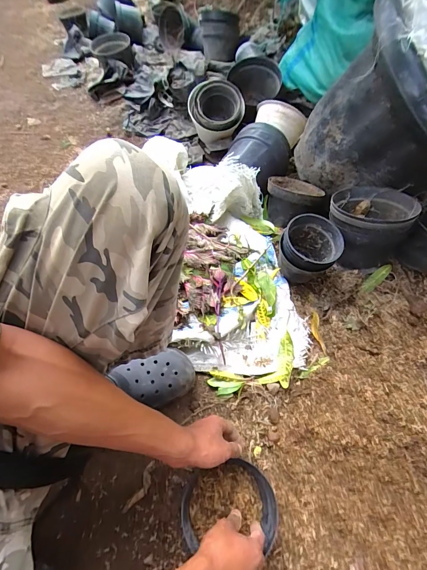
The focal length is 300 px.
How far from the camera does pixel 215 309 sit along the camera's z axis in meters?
0.648

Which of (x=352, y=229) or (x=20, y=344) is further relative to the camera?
(x=352, y=229)

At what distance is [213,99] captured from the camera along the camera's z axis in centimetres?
95.6

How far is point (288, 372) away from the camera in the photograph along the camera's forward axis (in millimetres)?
626

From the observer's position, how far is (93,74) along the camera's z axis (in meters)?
1.208

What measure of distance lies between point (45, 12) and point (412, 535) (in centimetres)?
230.6

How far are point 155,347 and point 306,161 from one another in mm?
677

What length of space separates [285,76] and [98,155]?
1.072m

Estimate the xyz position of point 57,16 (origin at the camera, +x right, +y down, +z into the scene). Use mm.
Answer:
(-699, -1201, 1350)

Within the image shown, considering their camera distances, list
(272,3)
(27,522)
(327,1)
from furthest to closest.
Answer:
1. (272,3)
2. (327,1)
3. (27,522)

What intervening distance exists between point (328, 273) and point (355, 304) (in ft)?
0.308

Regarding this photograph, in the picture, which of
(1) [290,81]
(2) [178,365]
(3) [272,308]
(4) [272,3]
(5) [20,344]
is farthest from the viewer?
(4) [272,3]

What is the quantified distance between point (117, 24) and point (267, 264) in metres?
1.241

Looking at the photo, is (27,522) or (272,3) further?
(272,3)

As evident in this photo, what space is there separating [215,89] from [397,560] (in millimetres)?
1185

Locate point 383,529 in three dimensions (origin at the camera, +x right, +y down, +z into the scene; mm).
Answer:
(291, 418, 517)

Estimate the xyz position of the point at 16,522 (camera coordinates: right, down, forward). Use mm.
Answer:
(-213, 256, 325)

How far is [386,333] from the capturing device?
67.5 centimetres

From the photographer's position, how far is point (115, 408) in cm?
33.0

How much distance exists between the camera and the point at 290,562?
0.512m

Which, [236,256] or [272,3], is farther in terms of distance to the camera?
[272,3]

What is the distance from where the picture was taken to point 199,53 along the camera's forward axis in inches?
42.85

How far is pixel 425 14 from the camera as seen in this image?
0.530 metres
